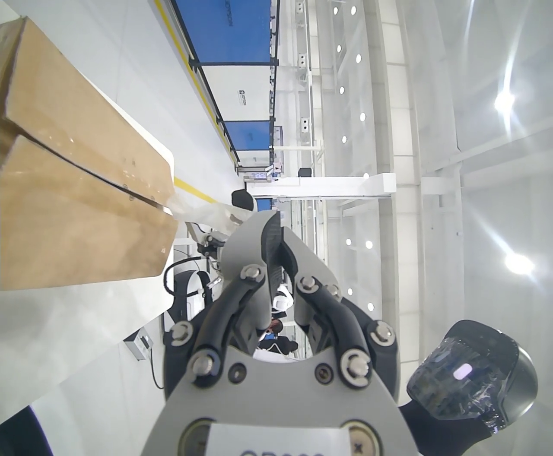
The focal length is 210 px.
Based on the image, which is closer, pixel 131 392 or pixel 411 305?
pixel 131 392

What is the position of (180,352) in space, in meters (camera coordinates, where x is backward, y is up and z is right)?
(-0.067, -0.042, -0.034)

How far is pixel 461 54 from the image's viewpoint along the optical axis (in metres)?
3.744

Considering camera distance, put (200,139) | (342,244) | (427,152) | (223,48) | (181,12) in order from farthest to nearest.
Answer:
1. (342,244)
2. (427,152)
3. (200,139)
4. (223,48)
5. (181,12)

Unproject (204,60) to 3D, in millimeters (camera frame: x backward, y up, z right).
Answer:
(-2567, 2182, -1018)

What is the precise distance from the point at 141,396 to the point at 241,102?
13.063 ft

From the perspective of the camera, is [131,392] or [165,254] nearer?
[165,254]

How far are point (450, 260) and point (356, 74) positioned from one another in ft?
19.328

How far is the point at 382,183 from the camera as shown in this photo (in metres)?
5.398

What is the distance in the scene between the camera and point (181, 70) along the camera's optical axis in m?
2.317

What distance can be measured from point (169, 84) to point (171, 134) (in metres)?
0.497

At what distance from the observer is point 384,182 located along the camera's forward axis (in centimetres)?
530.8

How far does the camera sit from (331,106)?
6.821 meters

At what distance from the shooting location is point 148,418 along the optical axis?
59.96 inches

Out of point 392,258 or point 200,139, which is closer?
point 200,139

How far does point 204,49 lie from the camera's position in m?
2.408

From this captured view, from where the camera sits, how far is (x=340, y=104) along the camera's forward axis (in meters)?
6.756

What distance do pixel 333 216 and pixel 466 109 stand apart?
178.10 inches

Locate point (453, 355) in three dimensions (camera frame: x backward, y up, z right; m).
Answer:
(-0.380, -0.253, 0.337)

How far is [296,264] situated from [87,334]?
1.789 ft

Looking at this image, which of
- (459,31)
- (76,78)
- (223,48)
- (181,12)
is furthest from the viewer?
(459,31)

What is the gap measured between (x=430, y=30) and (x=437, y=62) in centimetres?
80.6

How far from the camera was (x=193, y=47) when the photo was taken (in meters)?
2.373
